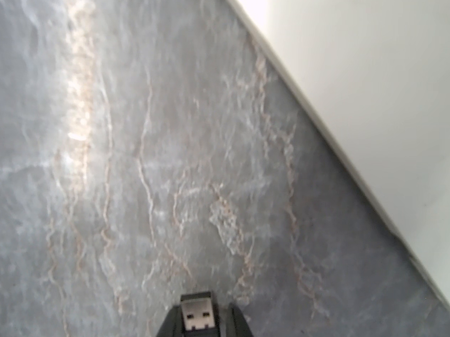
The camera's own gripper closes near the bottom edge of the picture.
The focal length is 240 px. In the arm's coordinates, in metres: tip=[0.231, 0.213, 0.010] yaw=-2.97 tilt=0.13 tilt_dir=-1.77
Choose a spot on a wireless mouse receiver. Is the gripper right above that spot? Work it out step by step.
Wireless mouse receiver: at (198, 318)
Going straight down, the gripper lands at: (202, 324)
Gap right in the picture ≈ -0.002 m
Gap up in the picture ≈ 0.006 m
Picture right, in the arm's axes = (cos(yaw), sin(yaw)) = (cos(-2.97), sin(-2.97)) = (-0.985, -0.171)
Picture up, in the arm's axes = (-sin(yaw), cos(yaw)) = (0.171, -0.985)
Move = gap right × picture right + gap up × picture up = -0.002 × (-0.985, -0.171) + 0.006 × (0.171, -0.985) = (0.003, -0.006) m
Target = tip + move = (0.231, 0.213) + (0.003, -0.006) = (0.234, 0.207) m
Length of the move = √(0.003² + (-0.006)²) = 0.007 m
Lined up (within 0.02 m)? 0.007 < 0.02, so yes
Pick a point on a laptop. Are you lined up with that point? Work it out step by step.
Laptop: at (413, 108)
Going straight down, the gripper lands at: (202, 324)
Gap right in the picture ≈ 0.050 m
Gap up in the picture ≈ 0.078 m
Picture right, in the arm's axes = (cos(yaw), sin(yaw)) = (cos(-2.97), sin(-2.97)) = (-0.985, -0.171)
Picture up, in the arm's axes = (-sin(yaw), cos(yaw)) = (0.171, -0.985)
Move = gap right × picture right + gap up × picture up = 0.050 × (-0.985, -0.171) + 0.078 × (0.171, -0.985) = (-0.036, -0.085) m
Target = tip + move = (0.231, 0.213) + (-0.036, -0.085) = (0.195, 0.128) m
Length of the move = √((-0.036)² + (-0.085)²) = 0.092 m
Lined up (within 0.02 m)? 0.092 ≥ 0.02, so no
